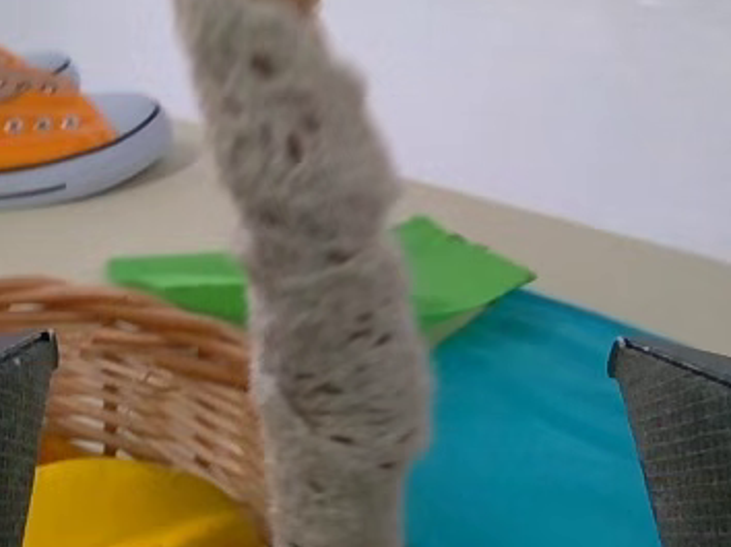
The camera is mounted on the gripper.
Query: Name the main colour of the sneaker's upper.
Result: Orange
Query: From this vantage point, how far off is the spot at (314, 349)?
Result: 8.3 centimetres
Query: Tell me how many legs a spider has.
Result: A spider has eight legs.
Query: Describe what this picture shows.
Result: A fuzzy grey, elongated object is held up between two dark gripper fingers, with a wicker basket, an orange sneaker and green, blue and yellow materials around it.
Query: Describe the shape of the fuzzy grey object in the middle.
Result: Long and roughly cylindrical
